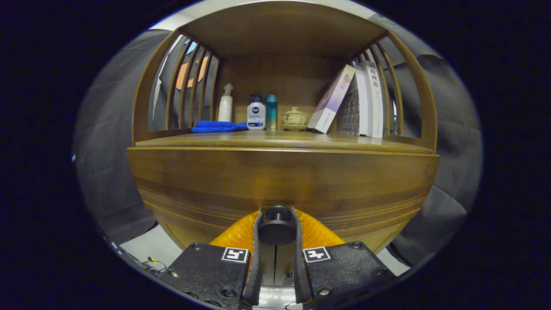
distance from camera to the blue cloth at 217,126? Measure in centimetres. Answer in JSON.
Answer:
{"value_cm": 33.9}
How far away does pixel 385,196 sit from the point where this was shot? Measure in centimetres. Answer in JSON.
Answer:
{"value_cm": 13.4}
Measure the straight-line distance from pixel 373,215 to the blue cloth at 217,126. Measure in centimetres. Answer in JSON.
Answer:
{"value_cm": 40.3}
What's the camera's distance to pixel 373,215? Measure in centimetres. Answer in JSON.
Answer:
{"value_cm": 14.1}
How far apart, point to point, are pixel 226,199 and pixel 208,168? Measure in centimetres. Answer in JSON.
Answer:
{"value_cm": 4.6}
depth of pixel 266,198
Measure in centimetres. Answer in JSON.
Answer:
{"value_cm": 13.8}
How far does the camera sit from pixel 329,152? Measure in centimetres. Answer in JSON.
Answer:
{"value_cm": 12.3}
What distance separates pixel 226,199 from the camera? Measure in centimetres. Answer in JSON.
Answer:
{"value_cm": 14.2}
